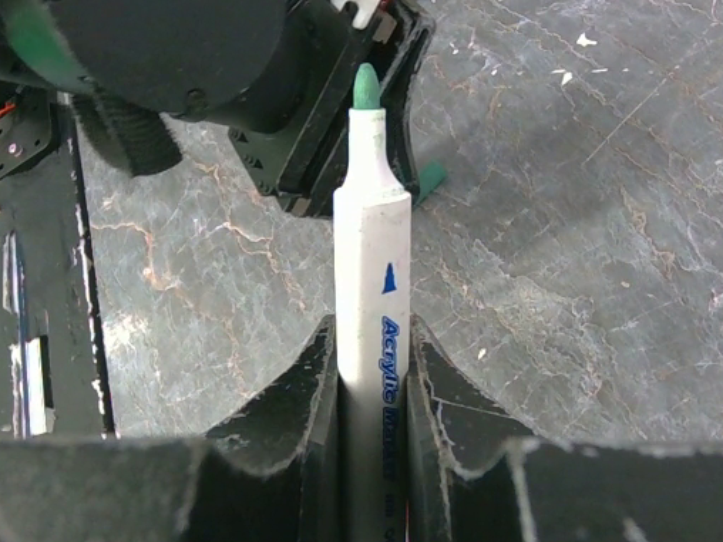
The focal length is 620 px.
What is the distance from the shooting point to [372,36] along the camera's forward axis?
21.8cm

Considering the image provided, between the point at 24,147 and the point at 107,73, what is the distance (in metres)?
0.440

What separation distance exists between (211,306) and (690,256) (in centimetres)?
26.6

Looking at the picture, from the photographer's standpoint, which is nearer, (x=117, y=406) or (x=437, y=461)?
(x=437, y=461)

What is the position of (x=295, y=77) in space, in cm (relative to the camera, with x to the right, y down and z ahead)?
(-2.5, -7.3, 23.0)

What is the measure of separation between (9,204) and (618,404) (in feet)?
1.538

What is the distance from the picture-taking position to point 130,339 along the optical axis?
40.0 centimetres

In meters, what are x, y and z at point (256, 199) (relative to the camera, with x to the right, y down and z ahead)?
(-0.066, -0.046, 0.394)

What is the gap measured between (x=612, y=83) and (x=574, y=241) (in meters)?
0.091

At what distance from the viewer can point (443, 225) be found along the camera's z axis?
0.332 metres

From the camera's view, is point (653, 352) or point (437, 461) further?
point (653, 352)

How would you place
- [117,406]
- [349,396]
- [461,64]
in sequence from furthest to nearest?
[117,406] → [461,64] → [349,396]

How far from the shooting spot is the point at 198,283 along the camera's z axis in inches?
15.42

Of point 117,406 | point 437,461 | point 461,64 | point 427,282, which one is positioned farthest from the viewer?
point 117,406

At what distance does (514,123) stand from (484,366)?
136 mm

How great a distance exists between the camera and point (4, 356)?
438mm

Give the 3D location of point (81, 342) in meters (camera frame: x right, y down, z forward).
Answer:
(-0.186, 0.047, 0.417)

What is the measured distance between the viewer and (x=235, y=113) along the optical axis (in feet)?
0.757

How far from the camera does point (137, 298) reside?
40.9cm

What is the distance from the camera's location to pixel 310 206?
0.872 ft

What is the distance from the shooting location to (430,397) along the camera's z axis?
94 millimetres

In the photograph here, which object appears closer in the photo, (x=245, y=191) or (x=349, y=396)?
(x=349, y=396)

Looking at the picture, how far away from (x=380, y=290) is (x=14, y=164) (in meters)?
0.501
